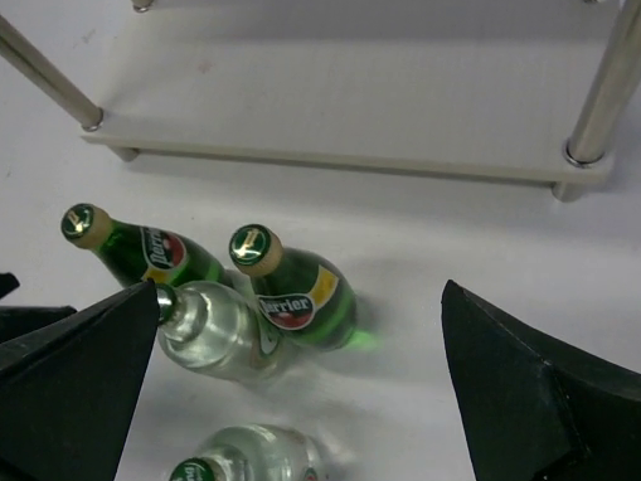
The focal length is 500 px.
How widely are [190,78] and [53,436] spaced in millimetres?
457

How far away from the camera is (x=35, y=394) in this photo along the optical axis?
0.282ft

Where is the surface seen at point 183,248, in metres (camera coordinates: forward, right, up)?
(0.380, -0.106, -0.006)

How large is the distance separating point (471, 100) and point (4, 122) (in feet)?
1.943

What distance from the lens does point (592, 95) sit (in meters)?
0.306

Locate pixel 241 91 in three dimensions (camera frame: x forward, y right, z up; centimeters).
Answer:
(47.2, -7.6, 14.3)

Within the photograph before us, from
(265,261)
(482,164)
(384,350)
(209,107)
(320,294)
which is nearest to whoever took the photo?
(265,261)

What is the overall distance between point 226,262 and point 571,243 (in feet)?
1.013

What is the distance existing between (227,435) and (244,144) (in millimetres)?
257

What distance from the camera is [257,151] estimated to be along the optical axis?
0.448 meters

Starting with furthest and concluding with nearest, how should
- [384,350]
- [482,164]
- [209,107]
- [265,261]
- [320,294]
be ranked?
[209,107], [384,350], [482,164], [320,294], [265,261]

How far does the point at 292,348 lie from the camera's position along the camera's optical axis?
1.425 feet

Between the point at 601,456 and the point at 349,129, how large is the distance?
382 millimetres

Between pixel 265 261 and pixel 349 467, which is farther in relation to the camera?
pixel 349 467

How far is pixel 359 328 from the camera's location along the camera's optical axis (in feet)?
1.402

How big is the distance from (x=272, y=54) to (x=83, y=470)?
440 mm

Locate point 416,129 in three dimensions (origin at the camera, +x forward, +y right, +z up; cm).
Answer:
(41.0, 7.9, 9.2)

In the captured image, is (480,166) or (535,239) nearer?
(480,166)

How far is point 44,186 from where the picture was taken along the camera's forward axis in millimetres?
581

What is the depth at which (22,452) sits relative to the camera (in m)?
0.083

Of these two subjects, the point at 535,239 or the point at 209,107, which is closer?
the point at 535,239

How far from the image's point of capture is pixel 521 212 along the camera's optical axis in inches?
16.88

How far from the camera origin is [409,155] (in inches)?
15.85
